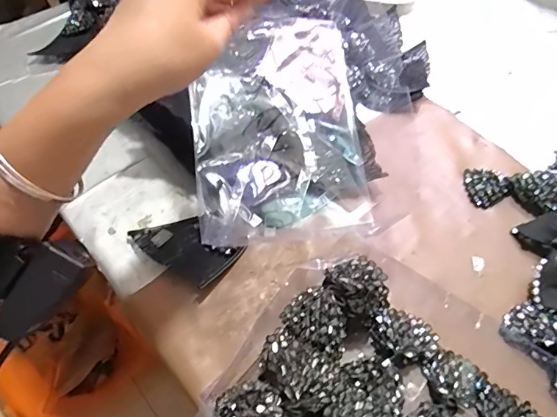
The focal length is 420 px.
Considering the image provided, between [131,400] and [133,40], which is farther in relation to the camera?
[131,400]

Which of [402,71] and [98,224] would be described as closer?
[98,224]

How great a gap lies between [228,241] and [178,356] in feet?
0.383

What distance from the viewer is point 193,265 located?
42.4cm

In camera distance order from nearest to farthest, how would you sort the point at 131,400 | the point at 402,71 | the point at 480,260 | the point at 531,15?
1. the point at 480,260
2. the point at 402,71
3. the point at 531,15
4. the point at 131,400

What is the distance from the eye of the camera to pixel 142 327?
1.334 feet

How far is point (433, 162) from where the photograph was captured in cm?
51.0

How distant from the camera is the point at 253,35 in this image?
1.599 ft

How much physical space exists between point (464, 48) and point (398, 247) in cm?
36.4

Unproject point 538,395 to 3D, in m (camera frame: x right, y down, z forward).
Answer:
(0.224, 0.161, 0.360)

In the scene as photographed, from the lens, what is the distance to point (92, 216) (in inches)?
18.40

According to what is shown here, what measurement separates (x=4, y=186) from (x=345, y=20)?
1.728 feet

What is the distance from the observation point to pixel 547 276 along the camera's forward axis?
40.5 centimetres

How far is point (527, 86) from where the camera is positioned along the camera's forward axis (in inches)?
23.46

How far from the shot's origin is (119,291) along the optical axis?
0.417 meters

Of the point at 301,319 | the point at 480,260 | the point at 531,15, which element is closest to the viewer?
the point at 301,319

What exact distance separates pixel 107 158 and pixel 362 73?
13.61 inches

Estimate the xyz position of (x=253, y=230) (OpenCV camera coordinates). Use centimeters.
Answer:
(-2.4, 2.0, 39.6)

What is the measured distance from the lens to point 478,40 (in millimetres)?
637

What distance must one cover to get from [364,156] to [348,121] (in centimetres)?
4.3

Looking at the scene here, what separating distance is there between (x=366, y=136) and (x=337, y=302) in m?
0.221

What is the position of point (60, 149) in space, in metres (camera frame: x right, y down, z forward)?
(-0.129, -0.035, 0.251)

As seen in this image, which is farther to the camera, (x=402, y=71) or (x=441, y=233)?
(x=402, y=71)
